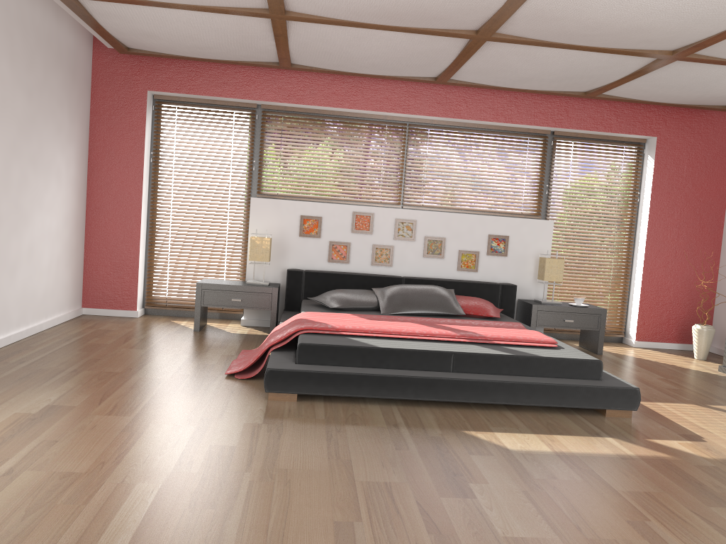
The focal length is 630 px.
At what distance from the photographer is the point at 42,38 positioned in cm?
464

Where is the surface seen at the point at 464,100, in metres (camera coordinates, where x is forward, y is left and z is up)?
(6.01, -0.97, 1.64)

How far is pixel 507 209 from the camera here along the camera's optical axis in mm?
6294

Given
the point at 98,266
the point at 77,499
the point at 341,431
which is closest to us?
the point at 77,499

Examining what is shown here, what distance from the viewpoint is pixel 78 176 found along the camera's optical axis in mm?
5548

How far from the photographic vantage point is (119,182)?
19.0ft

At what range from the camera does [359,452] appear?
2820 mm

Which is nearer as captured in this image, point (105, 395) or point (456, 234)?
point (105, 395)

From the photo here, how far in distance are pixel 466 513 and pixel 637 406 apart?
1871mm

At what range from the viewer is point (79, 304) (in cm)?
580

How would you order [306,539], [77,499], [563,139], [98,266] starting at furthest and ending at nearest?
[563,139] > [98,266] > [77,499] > [306,539]

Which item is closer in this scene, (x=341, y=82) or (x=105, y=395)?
(x=105, y=395)

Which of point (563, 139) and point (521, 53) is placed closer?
point (521, 53)

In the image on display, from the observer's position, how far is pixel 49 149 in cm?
492

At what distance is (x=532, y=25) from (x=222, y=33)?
2.20 m

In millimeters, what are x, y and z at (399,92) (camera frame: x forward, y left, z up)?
(5947, -345, 1700)

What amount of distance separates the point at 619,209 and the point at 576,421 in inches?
139

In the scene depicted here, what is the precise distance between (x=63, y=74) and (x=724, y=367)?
5980 mm

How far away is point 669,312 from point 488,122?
105 inches

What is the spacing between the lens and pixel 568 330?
21.2 ft

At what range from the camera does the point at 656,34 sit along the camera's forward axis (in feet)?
12.8

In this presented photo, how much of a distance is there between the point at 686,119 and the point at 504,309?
8.71ft

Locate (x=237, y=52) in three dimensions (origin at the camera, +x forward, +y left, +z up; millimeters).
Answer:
(5117, 1024, 1786)
